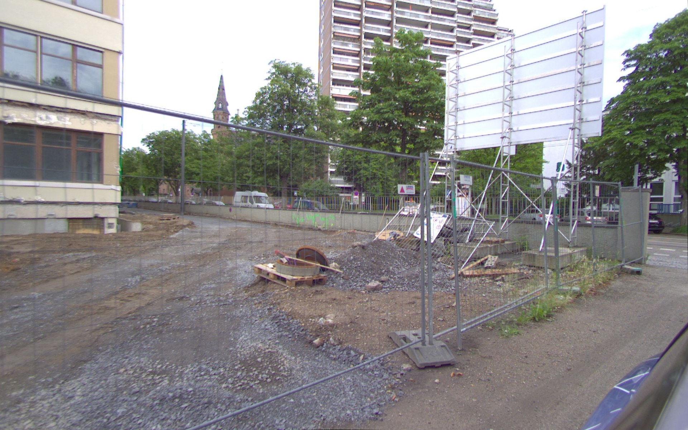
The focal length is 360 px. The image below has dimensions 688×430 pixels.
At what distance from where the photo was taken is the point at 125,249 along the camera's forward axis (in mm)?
10625

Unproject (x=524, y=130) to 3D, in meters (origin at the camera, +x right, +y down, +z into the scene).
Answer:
(5.93, -2.48, 11.41)

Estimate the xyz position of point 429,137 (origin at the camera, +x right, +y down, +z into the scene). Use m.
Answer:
(4.74, -3.75, 18.71)

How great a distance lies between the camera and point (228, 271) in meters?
7.62

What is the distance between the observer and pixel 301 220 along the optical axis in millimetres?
21472

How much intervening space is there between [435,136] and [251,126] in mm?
18323

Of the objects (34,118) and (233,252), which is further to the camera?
(34,118)

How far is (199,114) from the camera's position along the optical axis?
2.01m

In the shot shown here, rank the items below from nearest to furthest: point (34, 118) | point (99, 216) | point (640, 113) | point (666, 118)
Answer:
point (34, 118) < point (99, 216) < point (666, 118) < point (640, 113)

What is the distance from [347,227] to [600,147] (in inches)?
818

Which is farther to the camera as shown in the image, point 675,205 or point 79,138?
point 675,205

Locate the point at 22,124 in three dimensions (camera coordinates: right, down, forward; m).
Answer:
(-14.76, -3.89, 16.57)

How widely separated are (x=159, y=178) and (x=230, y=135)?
90.3ft

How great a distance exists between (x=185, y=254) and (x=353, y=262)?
5.57 metres

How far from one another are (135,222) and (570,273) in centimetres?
2025

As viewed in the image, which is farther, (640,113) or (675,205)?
(675,205)

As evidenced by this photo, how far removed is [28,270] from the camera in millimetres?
7298

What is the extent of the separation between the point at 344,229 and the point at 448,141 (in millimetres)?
7423

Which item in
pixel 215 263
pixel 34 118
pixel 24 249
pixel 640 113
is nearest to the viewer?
pixel 215 263

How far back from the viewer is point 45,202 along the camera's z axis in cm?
1705

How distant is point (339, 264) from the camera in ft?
22.1

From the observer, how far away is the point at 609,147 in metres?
30.9

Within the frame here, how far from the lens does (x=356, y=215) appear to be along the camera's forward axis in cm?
1781
